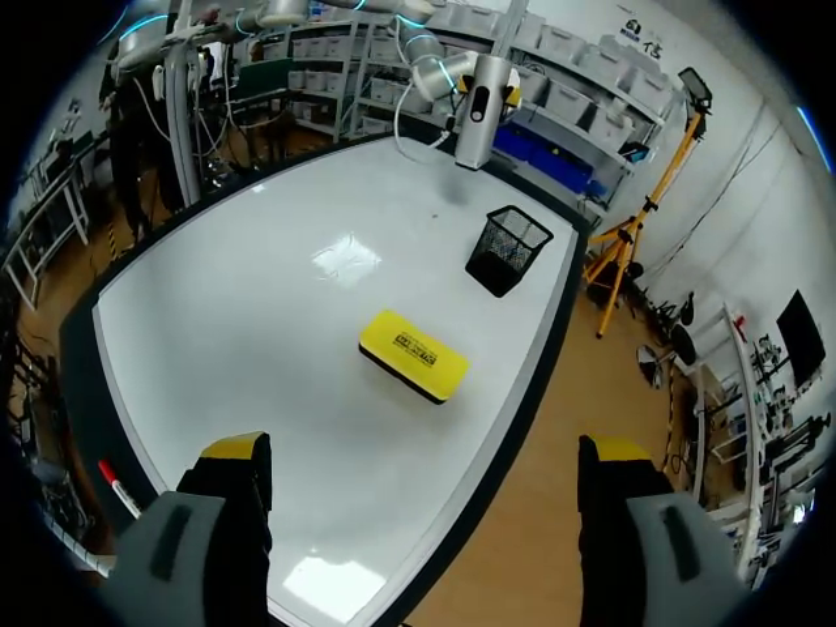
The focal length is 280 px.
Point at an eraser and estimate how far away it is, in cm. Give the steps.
Pixel: (413, 355)
Edge pixels: (368, 325), (459, 386)
Size in the image = √((459 - 368)² + (386 - 325)²) = 110 px
Real size ≈ 10.9 cm
Depth = focal length · real size / size in the image = 280 · 10.9 / 110 = 27.7 cm
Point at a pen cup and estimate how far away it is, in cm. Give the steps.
Pixel: (508, 250)
Edge pixels: (482, 232), (528, 268)
Size in the image = √((528 - 482)² + (268 - 232)²) = 58 px
Real size ≈ 7.5 cm
Depth = focal length · real size / size in the image = 280 · 7.5 / 58 = 36.2 cm
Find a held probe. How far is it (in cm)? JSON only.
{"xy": [476, 123], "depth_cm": 30.9}
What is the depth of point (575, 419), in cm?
117.5
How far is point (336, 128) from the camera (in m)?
2.232
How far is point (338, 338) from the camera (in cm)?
28.7
